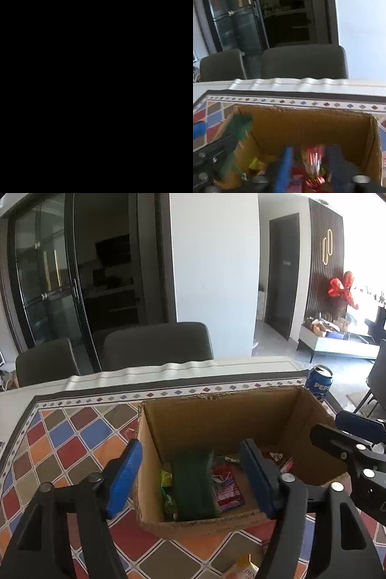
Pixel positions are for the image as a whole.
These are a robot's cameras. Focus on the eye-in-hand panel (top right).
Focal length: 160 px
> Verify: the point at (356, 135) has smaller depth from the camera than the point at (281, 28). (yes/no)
yes
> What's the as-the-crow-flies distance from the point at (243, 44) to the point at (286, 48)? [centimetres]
123
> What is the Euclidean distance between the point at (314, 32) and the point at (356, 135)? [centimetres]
144
